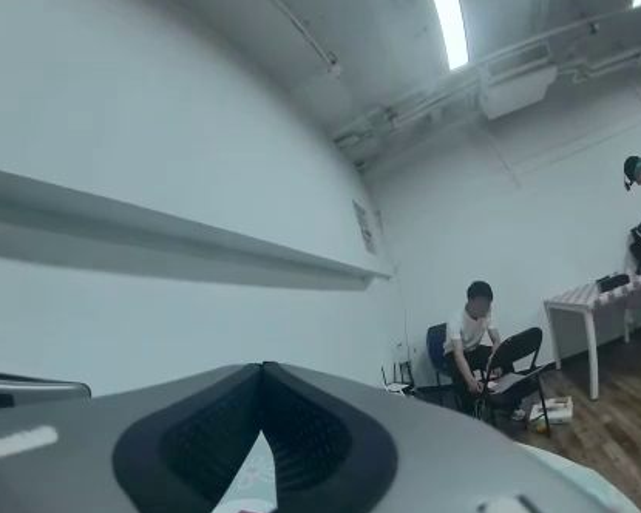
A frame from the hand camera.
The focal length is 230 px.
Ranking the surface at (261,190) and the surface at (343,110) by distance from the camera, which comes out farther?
the surface at (343,110)
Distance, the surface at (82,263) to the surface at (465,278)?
2.96 meters
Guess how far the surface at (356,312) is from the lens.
1.93 meters
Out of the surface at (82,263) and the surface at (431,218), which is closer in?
the surface at (82,263)
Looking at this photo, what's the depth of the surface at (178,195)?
0.62 meters
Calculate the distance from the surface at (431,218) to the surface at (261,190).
2.29 meters
